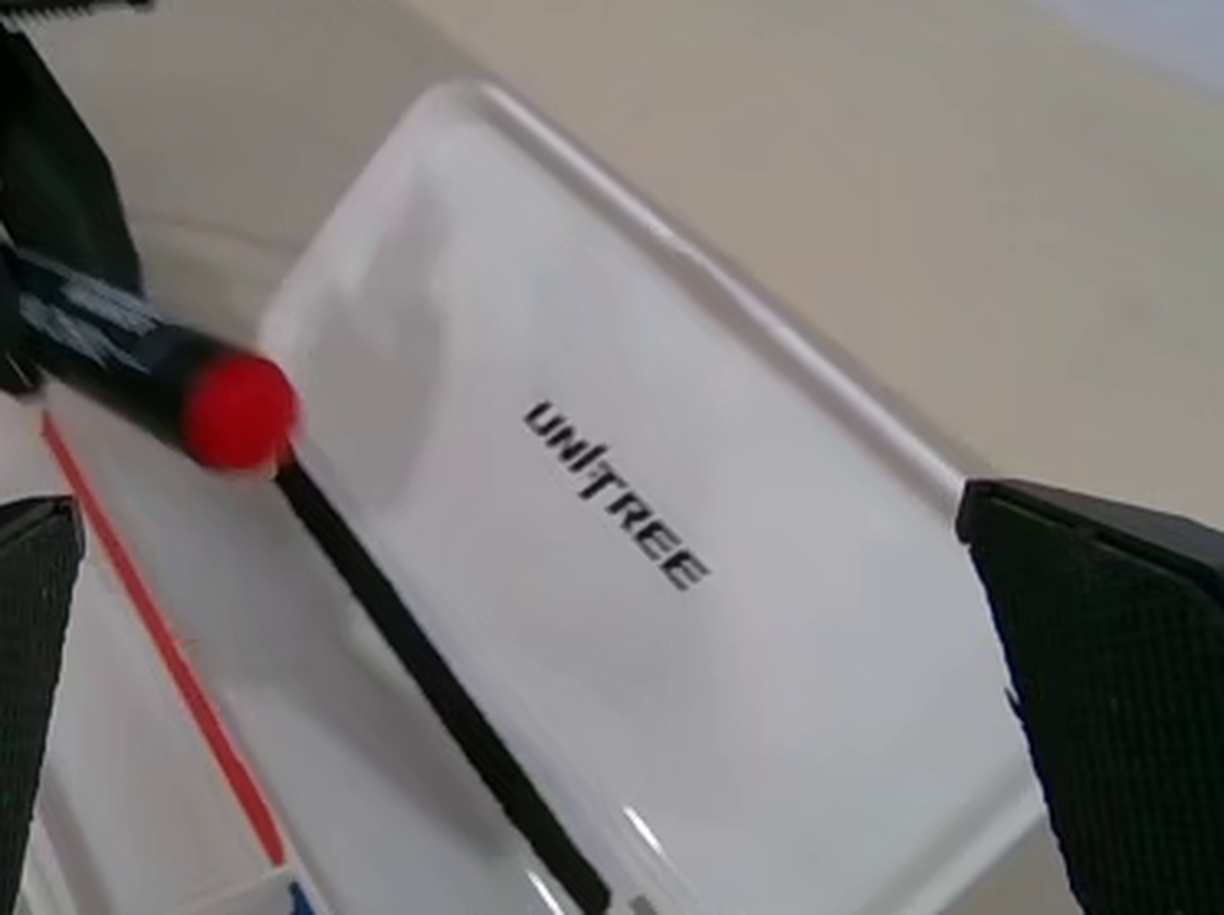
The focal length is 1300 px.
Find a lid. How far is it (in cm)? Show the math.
Pixel: (677, 552)
Opposite edges: (482, 706), (828, 360)
Span in pixels = sqrt((828 - 482)^2 + (706 - 360)^2) = 489 px
Actual span ≈ 9.5 cm
Distance = focal length * actual span / span in pixels = 1300 * 9.5 / 489 = 25.3 cm
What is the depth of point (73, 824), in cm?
23.6
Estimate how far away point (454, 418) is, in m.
0.275
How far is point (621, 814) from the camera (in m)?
0.240
